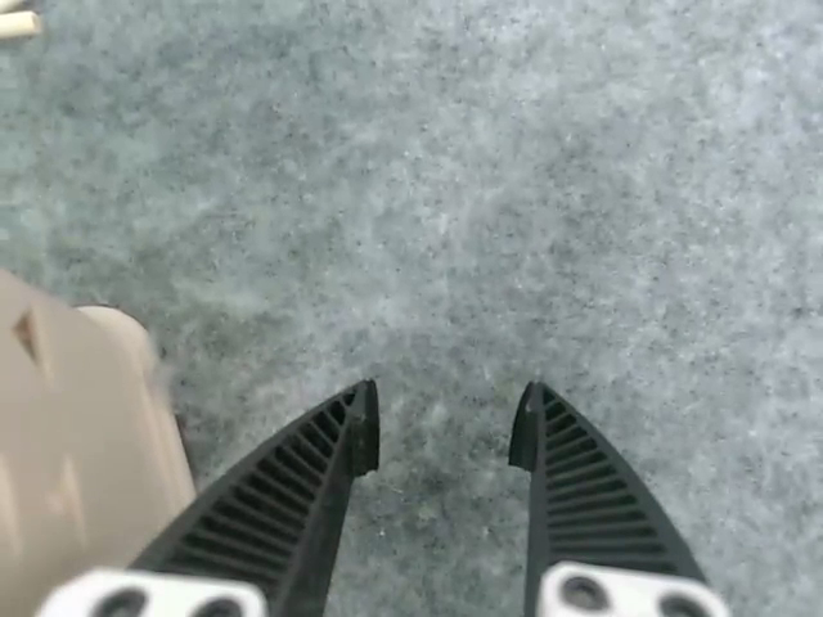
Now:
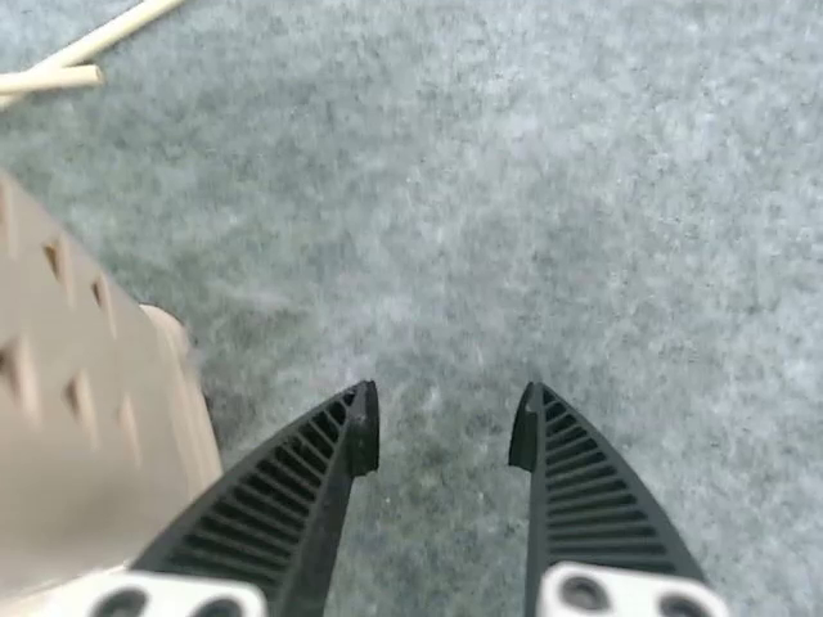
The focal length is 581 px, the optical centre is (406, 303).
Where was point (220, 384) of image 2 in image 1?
[192, 402]
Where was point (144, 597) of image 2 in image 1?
on the gripper
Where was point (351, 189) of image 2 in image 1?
[339, 165]
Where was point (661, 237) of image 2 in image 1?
[698, 224]
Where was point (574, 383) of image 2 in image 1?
[593, 400]
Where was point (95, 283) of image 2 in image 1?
[25, 318]
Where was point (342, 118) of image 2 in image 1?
[329, 76]
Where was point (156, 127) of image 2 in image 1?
[109, 88]
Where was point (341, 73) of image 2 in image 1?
[326, 18]
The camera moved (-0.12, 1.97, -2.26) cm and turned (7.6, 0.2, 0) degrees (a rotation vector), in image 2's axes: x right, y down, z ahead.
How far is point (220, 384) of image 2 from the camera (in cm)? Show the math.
Match in image 1: (192, 402)
Lens distortion: small
Corrected for the turn = (192, 402) rotated by (-7.6, -0.2, 0) degrees = (183, 484)
Shift in y = 484 - 384 = 100 px
Pixels from centre = 484 - 303 = 181 px
Depth = (focal length × move down - pixels from centre × move ahead) / shift = (581 × 1.97 - 181 × (-2.26)) / 100 = (1144.57 - (-409.06)) / 100 = 1553.63 / 100 = 15.5 cm
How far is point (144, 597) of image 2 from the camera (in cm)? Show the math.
Match in image 1: it moves with the camera, so can't triangulate
Depth by eye ≈ 7.2 cm
